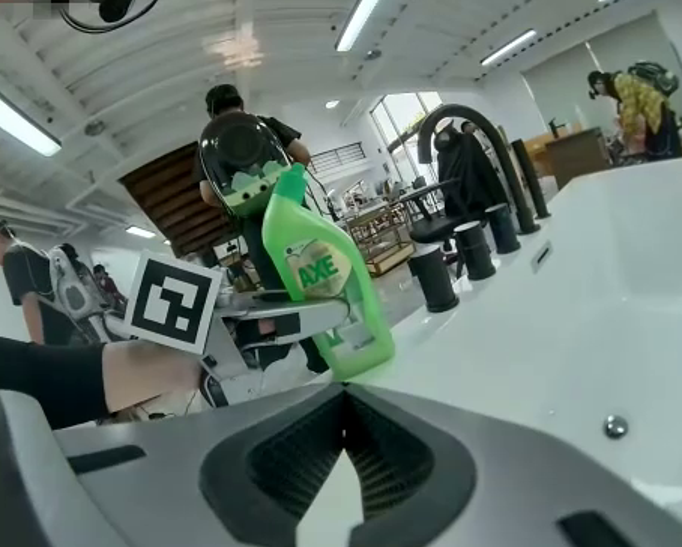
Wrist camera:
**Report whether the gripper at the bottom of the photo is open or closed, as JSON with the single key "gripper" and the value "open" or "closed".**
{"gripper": "closed"}

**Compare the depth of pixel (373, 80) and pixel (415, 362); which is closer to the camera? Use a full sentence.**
Out of pixel (373, 80) and pixel (415, 362), closest to the camera is pixel (415, 362).

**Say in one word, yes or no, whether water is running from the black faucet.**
No

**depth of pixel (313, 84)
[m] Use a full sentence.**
Looking through the camera, pixel (313, 84) is about 2.8 m away.

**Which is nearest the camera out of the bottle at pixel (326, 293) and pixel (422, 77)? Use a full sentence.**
In this photo, of the bottle at pixel (326, 293) and pixel (422, 77), the one closer to the camera is the bottle at pixel (326, 293).

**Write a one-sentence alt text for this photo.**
A wrist-camera view of a green AXE bottle beside a white basin with a black faucet, with people in a bright workspace behind.

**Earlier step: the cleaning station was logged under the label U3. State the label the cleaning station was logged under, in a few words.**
Label U3

